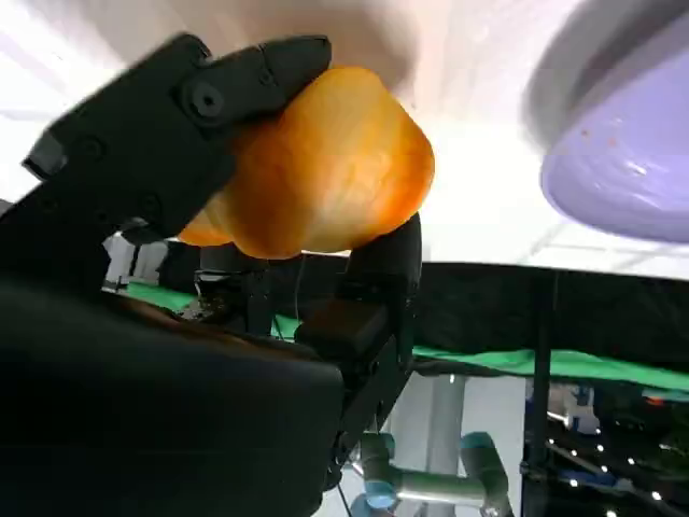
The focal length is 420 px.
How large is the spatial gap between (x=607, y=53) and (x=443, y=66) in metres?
0.051

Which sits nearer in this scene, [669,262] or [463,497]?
[669,262]

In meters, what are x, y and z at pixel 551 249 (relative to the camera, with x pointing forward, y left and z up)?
(0.360, -0.177, 0.011)

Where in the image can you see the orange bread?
(324,166)

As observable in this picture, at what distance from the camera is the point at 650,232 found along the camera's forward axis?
210mm

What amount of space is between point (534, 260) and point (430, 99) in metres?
0.290

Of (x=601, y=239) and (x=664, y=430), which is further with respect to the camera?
(x=664, y=430)

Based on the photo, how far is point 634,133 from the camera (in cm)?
16.0

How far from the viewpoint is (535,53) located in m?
0.136

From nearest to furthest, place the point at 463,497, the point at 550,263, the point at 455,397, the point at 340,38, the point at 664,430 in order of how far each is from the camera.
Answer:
the point at 340,38 → the point at 550,263 → the point at 463,497 → the point at 455,397 → the point at 664,430

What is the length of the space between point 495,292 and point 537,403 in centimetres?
19.2

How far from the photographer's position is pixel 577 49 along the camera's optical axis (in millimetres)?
132

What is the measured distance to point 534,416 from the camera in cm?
67.6

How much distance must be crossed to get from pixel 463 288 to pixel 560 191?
0.588 m

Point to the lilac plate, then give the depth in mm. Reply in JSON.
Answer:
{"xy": [635, 162], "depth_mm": 179}

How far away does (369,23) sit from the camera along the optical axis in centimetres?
13.2

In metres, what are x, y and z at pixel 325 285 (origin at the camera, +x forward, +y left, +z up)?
(0.779, 0.035, -0.044)

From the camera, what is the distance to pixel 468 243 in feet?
1.239

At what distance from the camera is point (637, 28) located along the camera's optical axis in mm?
121
